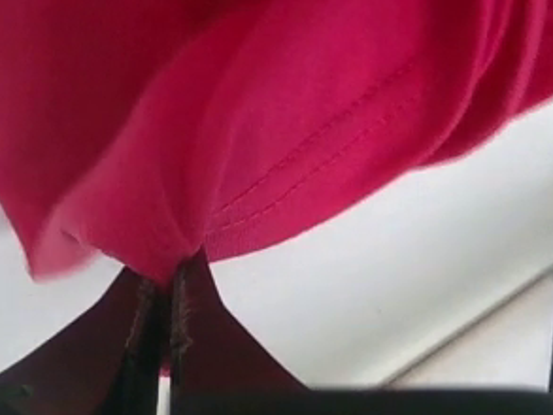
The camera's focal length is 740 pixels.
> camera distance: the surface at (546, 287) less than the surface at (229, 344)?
Nope
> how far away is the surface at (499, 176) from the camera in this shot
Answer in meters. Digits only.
0.380
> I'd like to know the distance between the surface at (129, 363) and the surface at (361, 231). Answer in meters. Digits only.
0.261
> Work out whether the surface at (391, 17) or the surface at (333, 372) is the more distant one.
surface at (333, 372)
